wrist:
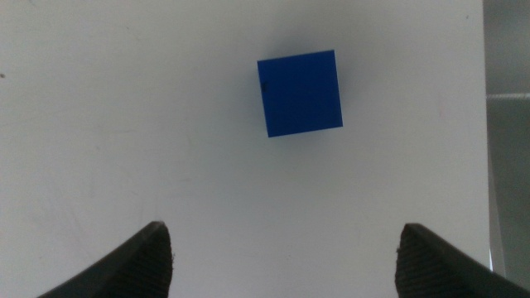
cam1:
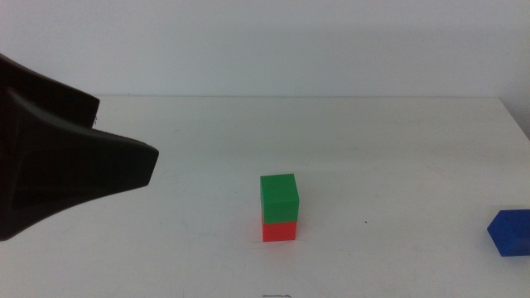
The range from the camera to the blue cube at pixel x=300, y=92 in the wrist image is 23 centimeters.
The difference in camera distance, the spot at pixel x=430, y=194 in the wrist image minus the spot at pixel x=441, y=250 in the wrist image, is 20 centimeters.
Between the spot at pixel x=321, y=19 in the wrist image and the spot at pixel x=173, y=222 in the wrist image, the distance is 19 centimeters.
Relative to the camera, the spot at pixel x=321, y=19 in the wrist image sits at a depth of 28 centimeters.
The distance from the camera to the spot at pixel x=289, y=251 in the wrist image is 30 centimeters.
